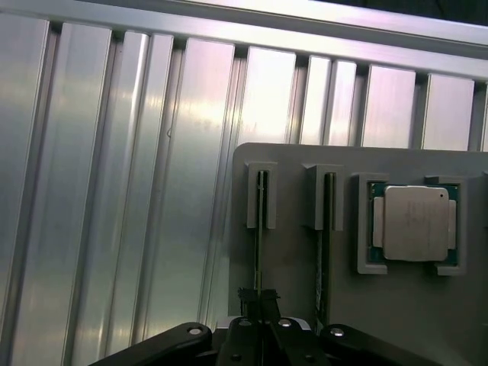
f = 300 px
Q: If a finger tracing straight across the picture must touch the ram before the processor, does it start from the left or right?
A: left
Q: Gust hitting the processor on its centre-facing side: would it move right or left in the photo?
A: right
